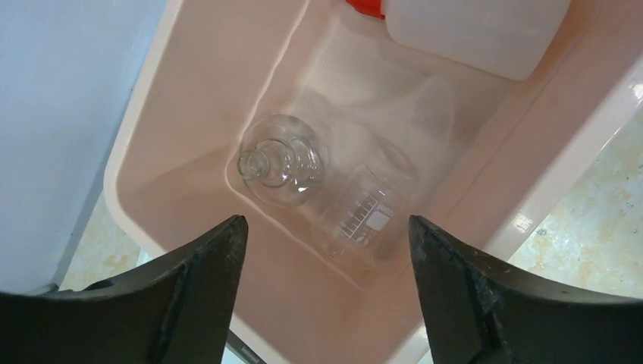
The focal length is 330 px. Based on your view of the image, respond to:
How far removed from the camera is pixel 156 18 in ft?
1.193

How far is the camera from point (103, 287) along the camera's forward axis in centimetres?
7.2

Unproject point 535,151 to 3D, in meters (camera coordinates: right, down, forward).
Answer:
(0.095, -0.014, 0.147)

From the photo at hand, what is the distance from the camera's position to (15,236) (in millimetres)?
408

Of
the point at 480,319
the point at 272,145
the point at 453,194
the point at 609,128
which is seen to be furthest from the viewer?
the point at 272,145

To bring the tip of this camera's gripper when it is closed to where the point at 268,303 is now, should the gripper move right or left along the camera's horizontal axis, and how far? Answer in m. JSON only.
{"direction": "left", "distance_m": 0.038}

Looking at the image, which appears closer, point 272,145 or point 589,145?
point 589,145

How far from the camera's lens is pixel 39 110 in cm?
33.6

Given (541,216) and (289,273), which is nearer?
(541,216)

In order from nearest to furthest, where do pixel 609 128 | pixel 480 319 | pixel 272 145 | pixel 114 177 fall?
pixel 480 319
pixel 609 128
pixel 114 177
pixel 272 145

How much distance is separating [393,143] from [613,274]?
0.190 meters

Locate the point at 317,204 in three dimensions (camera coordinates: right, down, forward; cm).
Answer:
(-0.9, 2.1, 31.6)

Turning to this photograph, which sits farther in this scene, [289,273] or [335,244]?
[335,244]

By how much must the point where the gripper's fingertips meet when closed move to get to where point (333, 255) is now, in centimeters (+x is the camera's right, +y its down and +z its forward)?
(0.6, 4.9, 15.5)

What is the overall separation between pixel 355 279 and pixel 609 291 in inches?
7.63

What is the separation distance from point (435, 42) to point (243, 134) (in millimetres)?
191

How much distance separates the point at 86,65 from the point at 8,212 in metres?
0.202

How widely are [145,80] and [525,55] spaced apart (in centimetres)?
24.2

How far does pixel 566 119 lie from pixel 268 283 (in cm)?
19.4

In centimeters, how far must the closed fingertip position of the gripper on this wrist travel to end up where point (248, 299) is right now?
9.3

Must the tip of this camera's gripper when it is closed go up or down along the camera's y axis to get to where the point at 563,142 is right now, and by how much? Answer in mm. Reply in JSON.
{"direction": "up", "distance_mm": 35}

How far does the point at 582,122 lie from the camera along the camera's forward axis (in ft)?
0.398

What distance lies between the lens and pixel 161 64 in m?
0.204

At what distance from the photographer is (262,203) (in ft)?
0.994

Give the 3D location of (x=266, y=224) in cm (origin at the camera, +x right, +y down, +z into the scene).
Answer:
(-5.2, 3.7, 28.3)

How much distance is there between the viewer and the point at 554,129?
14.2 cm

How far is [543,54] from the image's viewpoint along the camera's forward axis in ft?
0.667
